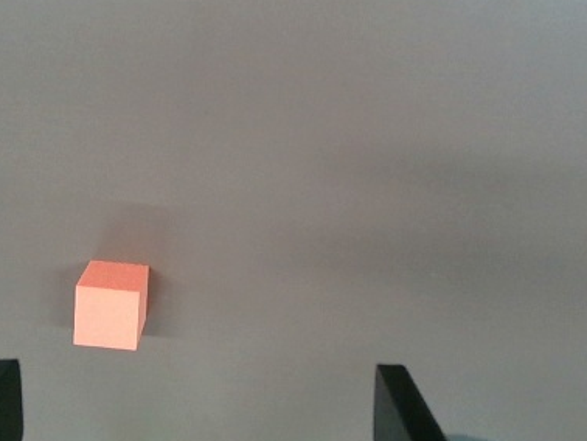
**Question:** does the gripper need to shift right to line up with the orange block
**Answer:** No

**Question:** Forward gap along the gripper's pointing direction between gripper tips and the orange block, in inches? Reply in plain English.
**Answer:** Around 15.1 in to go.

